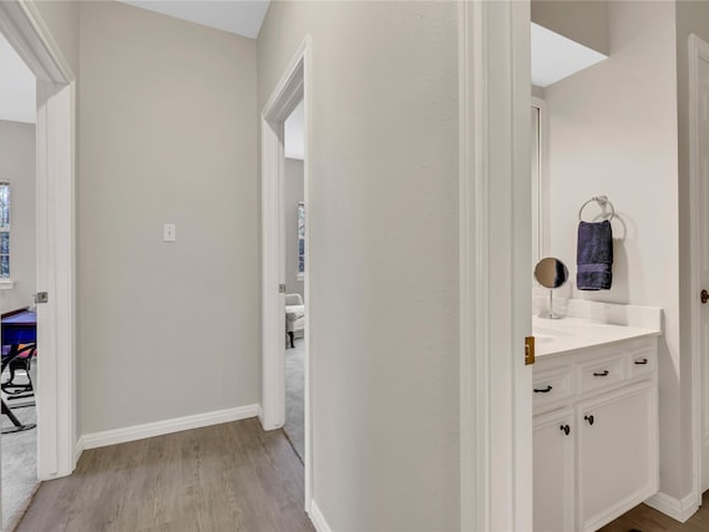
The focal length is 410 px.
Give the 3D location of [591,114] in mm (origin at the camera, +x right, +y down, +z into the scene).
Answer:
(1213, -778, 2062)

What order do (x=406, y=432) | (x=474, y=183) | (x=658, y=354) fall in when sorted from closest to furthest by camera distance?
1. (x=474, y=183)
2. (x=406, y=432)
3. (x=658, y=354)

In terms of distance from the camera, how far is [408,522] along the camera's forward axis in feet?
3.44

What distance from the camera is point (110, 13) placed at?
2.37 metres

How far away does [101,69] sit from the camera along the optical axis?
7.70ft

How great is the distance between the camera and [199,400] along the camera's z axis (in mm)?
2628

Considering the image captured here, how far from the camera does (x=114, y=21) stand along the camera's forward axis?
7.78 ft

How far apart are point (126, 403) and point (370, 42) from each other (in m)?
2.37

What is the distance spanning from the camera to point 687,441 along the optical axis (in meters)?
1.76

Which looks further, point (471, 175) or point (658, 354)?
point (658, 354)

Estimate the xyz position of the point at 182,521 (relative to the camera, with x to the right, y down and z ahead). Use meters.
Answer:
(-0.71, 1.06, 1.70)

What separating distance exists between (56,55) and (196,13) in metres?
0.92

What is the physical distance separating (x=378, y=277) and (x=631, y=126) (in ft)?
5.16

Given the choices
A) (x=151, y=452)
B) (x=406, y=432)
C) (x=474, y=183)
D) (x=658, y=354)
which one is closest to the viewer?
(x=474, y=183)

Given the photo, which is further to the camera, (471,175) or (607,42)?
(607,42)

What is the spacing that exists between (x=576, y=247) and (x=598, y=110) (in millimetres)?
697

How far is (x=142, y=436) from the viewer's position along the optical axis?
8.08ft

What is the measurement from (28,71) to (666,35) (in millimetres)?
4384

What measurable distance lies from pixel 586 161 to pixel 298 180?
15.9 ft

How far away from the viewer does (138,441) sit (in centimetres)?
243

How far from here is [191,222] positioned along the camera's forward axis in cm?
258

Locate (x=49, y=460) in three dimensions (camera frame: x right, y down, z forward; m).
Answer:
(-1.49, 0.95, 2.02)

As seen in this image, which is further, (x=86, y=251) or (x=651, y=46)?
(x=86, y=251)
